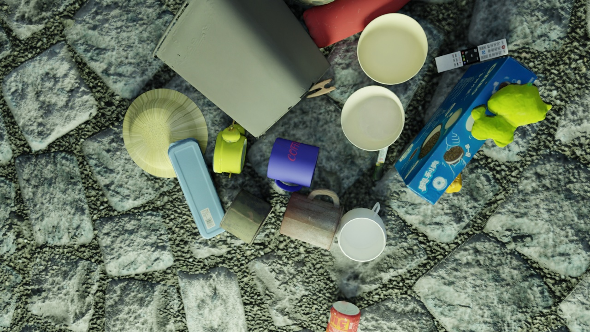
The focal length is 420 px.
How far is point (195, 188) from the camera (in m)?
0.835
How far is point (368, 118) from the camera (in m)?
0.746
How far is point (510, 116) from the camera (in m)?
0.567
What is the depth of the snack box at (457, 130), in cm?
70.8
